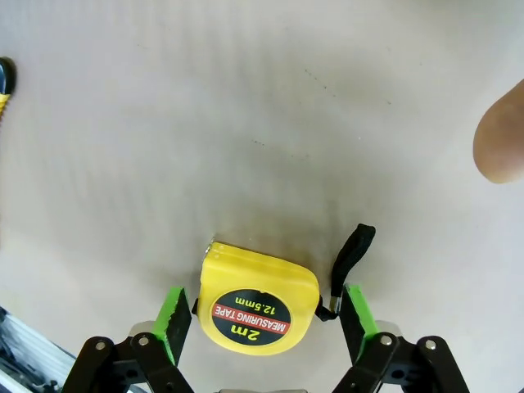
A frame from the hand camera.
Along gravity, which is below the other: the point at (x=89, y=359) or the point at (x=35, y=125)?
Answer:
The point at (x=35, y=125).
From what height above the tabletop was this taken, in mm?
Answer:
128 mm.
